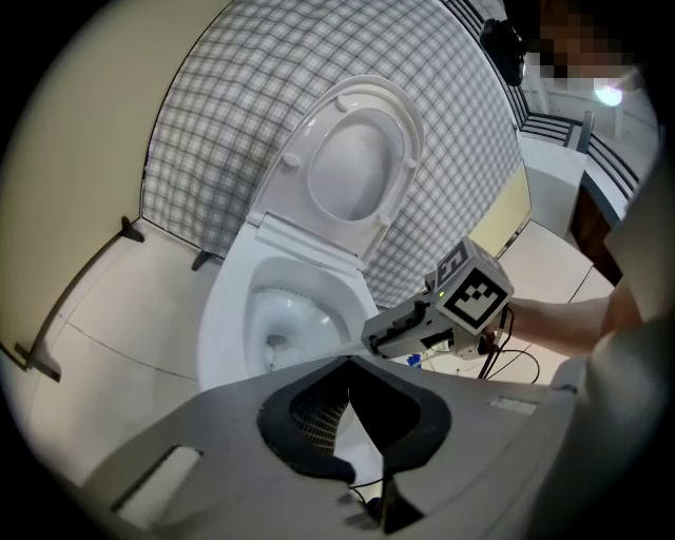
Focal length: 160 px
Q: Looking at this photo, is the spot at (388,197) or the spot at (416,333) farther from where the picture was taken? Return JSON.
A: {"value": "spot at (388,197)"}
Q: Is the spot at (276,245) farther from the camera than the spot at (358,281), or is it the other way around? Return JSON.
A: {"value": "spot at (358,281)"}
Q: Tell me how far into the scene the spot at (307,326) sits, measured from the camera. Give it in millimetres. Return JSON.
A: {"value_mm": 459}
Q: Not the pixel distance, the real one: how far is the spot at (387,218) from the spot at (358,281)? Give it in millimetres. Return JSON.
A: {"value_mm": 205}
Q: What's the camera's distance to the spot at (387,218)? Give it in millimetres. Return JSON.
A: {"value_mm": 448}
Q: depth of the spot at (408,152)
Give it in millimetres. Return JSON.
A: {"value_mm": 373}
